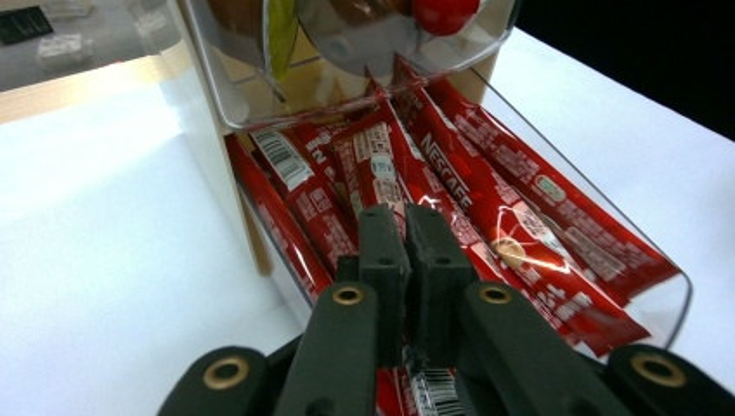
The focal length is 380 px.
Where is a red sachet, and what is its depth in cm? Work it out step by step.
Position in the image: (628, 264)
Endpoints: (444, 112), (652, 285)
Span in the image = √((652 − 444)² + (285 − 112)²) = 271 px
Real span ≈ 11.0 cm
Depth = focal length × real span / span in the image = 380 × 11.0 / 271 = 15.4 cm
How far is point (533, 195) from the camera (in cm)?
16.0
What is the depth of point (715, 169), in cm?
26.9
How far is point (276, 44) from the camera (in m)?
0.10
